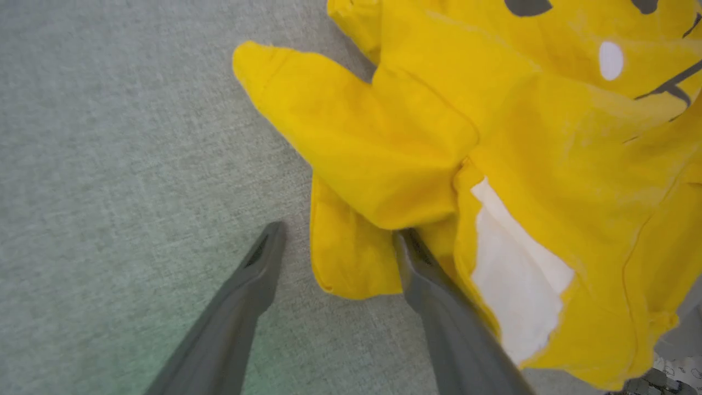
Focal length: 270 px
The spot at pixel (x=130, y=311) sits 3.2 inches from the camera.
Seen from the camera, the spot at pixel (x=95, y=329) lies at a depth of 3.0 inches.
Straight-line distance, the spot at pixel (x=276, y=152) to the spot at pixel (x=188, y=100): 1.4 inches.
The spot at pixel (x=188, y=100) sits 3.8 inches from the camera.
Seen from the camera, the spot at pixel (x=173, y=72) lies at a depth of 3.8 inches.
